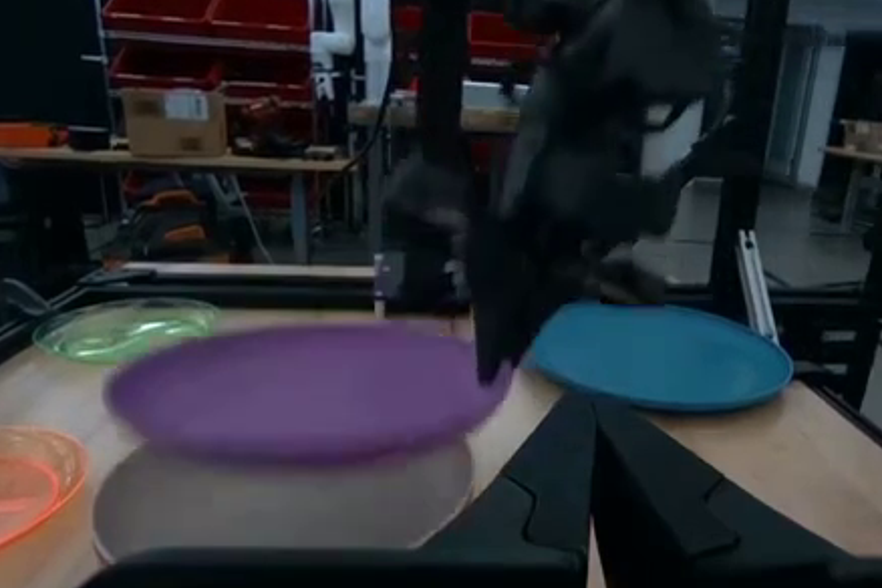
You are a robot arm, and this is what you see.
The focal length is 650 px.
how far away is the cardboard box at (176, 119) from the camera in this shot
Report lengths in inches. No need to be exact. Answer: It's about 116 in away.
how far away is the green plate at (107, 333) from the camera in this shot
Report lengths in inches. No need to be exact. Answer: It's about 25 in away.
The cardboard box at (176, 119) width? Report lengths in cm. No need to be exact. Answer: Around 28 cm across.
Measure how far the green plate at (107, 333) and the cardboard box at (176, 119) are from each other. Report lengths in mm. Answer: Best guess: 2780 mm.
